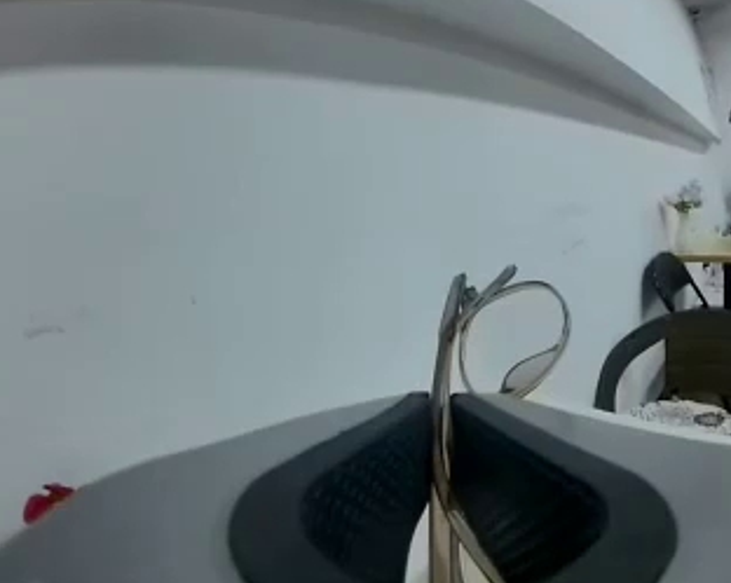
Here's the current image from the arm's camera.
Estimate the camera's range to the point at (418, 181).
58.0 cm
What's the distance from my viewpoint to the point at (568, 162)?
83.7 cm
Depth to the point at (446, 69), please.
59.2 cm
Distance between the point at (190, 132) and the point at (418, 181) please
35.9 cm
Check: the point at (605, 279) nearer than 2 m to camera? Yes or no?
yes
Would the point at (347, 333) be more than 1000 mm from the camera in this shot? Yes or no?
no
